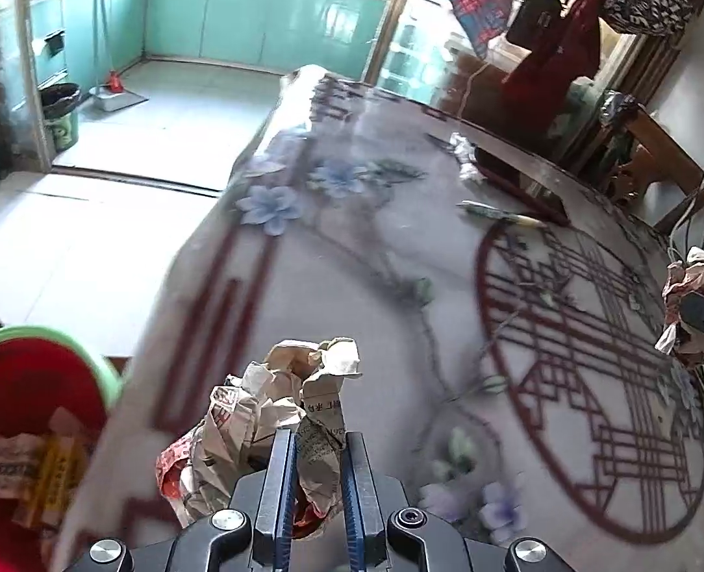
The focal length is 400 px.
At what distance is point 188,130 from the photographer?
1681mm

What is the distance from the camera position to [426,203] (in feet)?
1.38

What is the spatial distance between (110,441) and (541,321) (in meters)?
0.38

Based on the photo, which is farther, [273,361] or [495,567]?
[273,361]

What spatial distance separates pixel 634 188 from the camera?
0.85m

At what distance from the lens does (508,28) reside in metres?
0.85

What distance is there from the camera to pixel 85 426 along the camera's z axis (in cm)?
37.9

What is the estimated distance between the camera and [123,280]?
3.567ft

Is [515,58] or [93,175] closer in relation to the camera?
[515,58]

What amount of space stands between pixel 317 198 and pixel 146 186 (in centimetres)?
129.8

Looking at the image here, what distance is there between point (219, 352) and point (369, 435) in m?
0.11

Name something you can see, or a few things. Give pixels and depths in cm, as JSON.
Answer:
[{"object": "flowered tablecloth", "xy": [388, 298], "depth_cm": 31.4}, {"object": "dark red-edged tablet", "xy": [524, 182], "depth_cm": 52.5}, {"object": "pen", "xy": [501, 214], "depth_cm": 45.0}, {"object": "crumpled newspaper wad", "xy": [271, 415], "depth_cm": 12.1}]

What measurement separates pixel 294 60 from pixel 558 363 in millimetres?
2542

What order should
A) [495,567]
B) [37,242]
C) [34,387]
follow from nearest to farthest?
[495,567] → [34,387] → [37,242]

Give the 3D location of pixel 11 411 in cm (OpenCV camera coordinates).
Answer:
(-37.8, 12.9, 30.6)

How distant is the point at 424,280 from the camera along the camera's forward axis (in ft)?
1.12

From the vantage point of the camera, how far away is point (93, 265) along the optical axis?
3.559 feet

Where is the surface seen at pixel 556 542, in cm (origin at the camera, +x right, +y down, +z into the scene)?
(15.8, 18.0, 22.0)
